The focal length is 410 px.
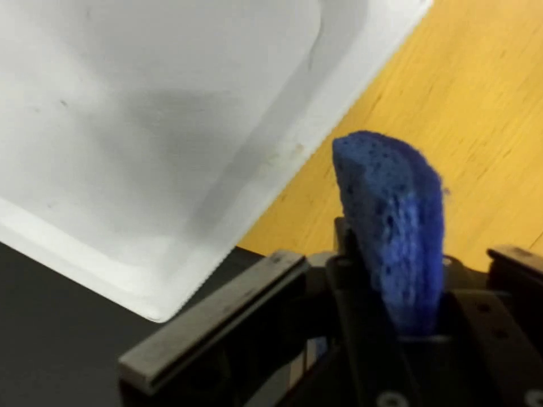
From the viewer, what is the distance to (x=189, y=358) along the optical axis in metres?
0.088

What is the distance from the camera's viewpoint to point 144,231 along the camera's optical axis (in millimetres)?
345

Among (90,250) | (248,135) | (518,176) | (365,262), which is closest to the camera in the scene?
(365,262)

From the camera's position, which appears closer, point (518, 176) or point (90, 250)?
point (90, 250)

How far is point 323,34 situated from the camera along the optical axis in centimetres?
24.9

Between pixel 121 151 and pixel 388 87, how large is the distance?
10.39 inches

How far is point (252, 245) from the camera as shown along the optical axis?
0.540 metres

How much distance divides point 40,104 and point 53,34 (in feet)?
0.173

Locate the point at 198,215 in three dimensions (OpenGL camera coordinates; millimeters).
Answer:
(-56, -9, -324)

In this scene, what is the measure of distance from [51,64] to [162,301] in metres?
0.207

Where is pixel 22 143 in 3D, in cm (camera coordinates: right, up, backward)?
(-18.6, 4.5, -32.3)

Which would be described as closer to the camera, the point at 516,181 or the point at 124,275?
the point at 124,275

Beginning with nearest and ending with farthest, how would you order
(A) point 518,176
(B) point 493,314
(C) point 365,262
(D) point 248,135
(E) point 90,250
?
(B) point 493,314, (C) point 365,262, (D) point 248,135, (E) point 90,250, (A) point 518,176

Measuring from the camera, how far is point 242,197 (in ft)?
1.009

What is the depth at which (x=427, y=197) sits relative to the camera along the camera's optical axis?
0.327ft

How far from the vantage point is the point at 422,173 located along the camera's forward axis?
0.106 meters

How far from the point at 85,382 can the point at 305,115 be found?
1.861ft

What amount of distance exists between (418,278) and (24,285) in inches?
22.37

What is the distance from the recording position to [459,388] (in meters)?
0.085

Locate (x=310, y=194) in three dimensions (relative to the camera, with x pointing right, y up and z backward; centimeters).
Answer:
(4.7, 1.0, -49.1)

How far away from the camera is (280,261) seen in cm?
12.6

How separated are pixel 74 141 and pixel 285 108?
16.1 cm

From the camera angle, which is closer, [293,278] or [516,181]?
[293,278]
